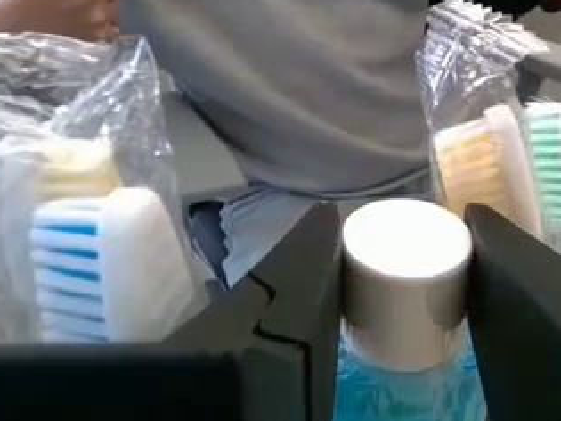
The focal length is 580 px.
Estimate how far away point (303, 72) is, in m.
0.68
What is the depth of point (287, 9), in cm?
65.7
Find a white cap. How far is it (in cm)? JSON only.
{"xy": [408, 245], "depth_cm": 9.2}
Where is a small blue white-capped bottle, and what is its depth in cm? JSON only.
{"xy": [408, 386], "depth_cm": 9.3}
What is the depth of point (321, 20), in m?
0.67
